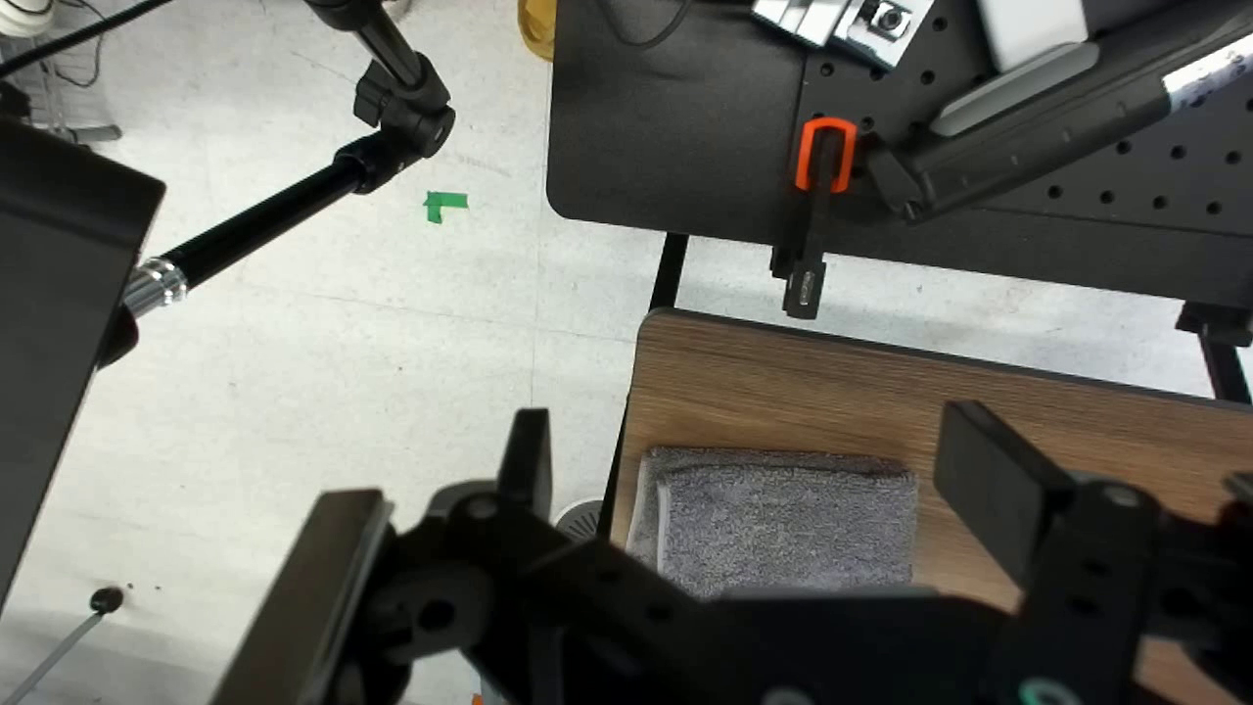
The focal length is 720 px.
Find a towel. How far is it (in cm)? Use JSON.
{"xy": [793, 520], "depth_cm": 46.9}
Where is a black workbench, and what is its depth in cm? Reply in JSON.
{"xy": [675, 128], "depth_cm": 41.9}
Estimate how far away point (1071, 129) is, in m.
0.340
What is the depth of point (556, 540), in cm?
10.0
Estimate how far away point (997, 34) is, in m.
0.347
